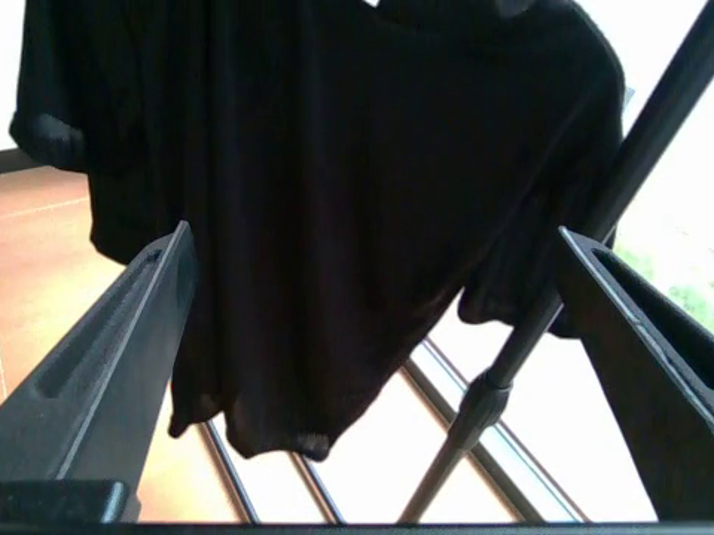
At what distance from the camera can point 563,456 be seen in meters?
1.14

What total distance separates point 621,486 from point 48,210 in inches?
68.82

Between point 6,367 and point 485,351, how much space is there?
3.898 ft

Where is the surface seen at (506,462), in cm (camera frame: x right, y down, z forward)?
(35.5, 46.6, 114.9)

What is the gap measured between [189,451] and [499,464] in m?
0.72

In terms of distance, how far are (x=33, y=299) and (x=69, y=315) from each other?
12.1 cm

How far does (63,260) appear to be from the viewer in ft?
4.39

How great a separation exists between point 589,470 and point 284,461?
69.9 centimetres

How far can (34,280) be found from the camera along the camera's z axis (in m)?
1.28

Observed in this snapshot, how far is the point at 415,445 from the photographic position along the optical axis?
1.17 m

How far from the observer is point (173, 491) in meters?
1.01

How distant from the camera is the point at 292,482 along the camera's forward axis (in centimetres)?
107.2

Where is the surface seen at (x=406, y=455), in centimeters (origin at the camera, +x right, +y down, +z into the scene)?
(11.8, 45.0, 114.7)

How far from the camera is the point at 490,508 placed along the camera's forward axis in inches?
42.74

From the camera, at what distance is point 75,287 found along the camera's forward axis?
4.204ft

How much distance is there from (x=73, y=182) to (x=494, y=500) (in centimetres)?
159.3

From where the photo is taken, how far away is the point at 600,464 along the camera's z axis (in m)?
1.10

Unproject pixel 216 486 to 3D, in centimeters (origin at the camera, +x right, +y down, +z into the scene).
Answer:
(-30.8, 48.0, 103.0)
